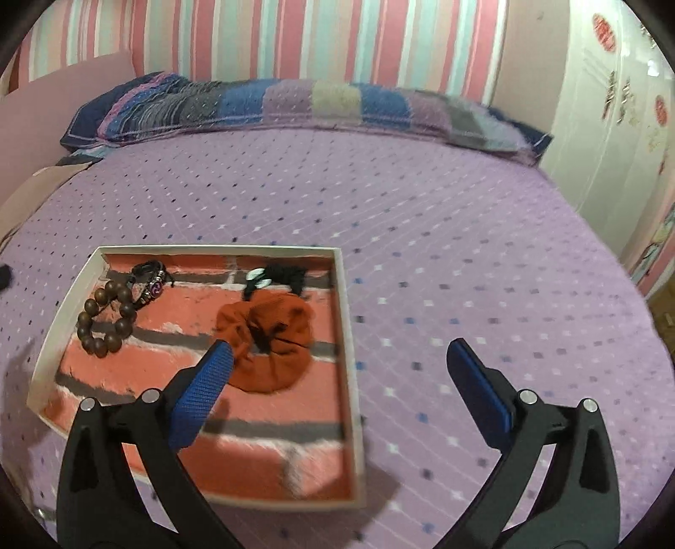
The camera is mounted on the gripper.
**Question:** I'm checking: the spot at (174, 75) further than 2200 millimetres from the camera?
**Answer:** no

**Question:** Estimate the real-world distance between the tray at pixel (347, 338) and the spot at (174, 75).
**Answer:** roughly 1683 millimetres

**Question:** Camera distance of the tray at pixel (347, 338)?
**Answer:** roughly 205 millimetres

